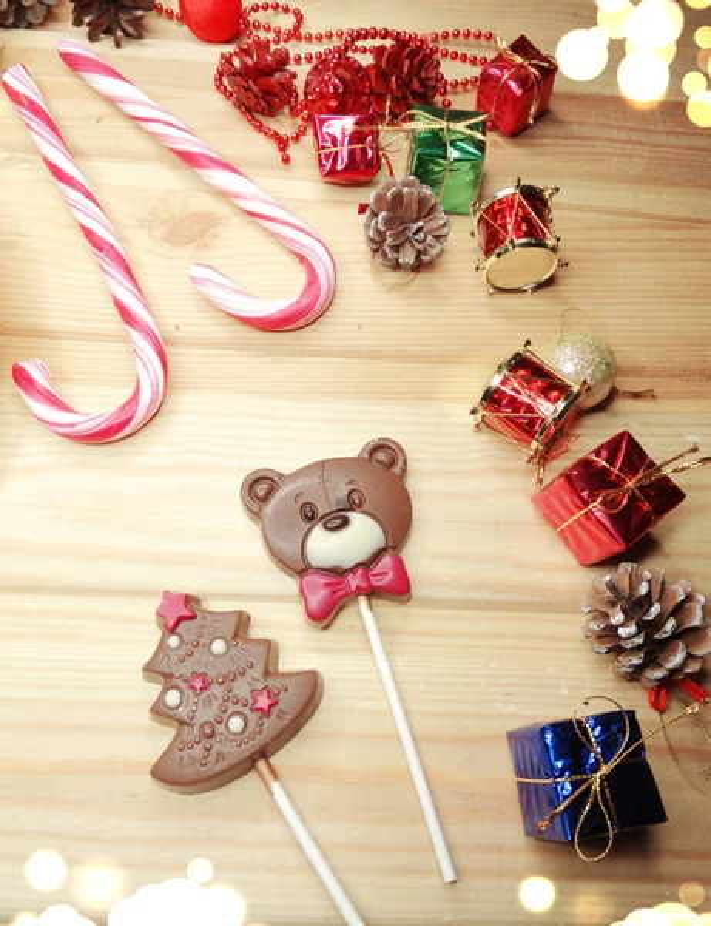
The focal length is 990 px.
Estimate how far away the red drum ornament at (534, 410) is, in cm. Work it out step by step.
Endpoints: (530, 345), (475, 425)
Physical size ≈ 3.5 cm
Size in pixels = √((530 - 475)² + (425 - 345)²) = 97 px
Depth = focal length · physical size / size in pixels = 990 · 3.5 / 97 = 35.7 cm
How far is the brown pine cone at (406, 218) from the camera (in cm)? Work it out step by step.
Endpoints: (409, 176), (409, 271)
Physical size ≈ 3.7 cm
Size in pixels = 271 - 176 = 95 px
Depth = focal length · physical size / size in pixels = 990 · 3.7 / 95 = 38.6 cm
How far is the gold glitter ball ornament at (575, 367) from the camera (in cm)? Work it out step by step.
Endpoints: (559, 335), (606, 399)
Physical size ≈ 2.9 cm
Size in pixels = √((606 - 559)² + (399 - 335)²) = 79 px
Depth = focal length · physical size / size in pixels = 990 · 2.9 / 79 = 36.3 cm
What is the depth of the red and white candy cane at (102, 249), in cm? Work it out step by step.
Endpoints: (29, 73), (41, 423)
Physical size ≈ 13.1 cm
Size in pixels = √((41 - 29)² + (423 - 73)²) = 350 px
Depth = focal length · physical size / size in pixels = 990 · 13.1 / 350 = 37.1 cm
